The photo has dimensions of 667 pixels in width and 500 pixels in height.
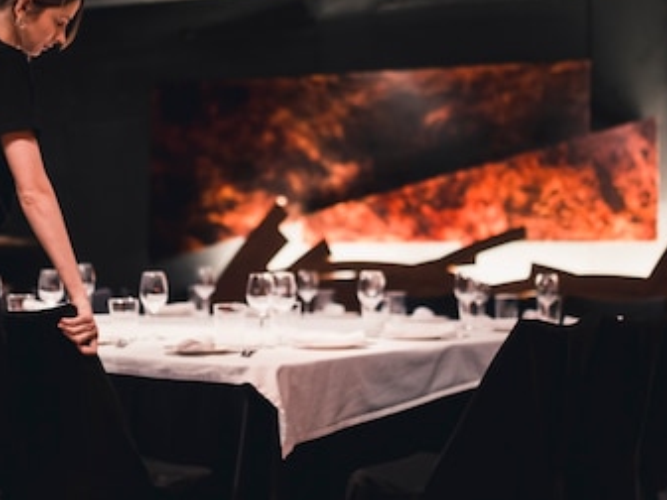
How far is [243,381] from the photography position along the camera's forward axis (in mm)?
3025

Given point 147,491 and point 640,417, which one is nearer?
point 147,491

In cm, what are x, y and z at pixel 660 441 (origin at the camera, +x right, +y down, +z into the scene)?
(94, 55, 383)

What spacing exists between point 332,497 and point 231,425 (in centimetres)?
46

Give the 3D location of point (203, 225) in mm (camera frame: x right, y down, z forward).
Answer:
(-877, -167, 8816)

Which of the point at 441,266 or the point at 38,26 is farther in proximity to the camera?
the point at 441,266

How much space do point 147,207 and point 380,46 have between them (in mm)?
1976

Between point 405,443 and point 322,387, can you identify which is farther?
point 405,443

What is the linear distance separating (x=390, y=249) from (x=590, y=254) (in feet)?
4.17

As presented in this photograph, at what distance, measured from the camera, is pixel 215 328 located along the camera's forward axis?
401 centimetres

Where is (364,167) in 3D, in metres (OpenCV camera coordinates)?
(0.20, -0.53, 8.35)

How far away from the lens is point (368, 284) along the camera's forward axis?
414 centimetres

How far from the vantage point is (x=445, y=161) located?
8.13 meters

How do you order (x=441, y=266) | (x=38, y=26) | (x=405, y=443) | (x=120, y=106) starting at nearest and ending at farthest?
(x=38, y=26) → (x=405, y=443) → (x=441, y=266) → (x=120, y=106)

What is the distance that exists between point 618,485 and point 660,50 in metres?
4.62

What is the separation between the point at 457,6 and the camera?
323 inches

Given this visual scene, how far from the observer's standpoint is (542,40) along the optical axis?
313 inches

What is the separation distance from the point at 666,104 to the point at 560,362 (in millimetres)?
4826

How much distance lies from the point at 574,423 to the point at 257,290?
37.4 inches

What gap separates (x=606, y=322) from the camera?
3.29 metres

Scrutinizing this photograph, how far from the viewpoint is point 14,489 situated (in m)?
2.92

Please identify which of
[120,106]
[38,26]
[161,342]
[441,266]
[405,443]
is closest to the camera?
[38,26]

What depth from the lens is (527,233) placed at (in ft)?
25.8
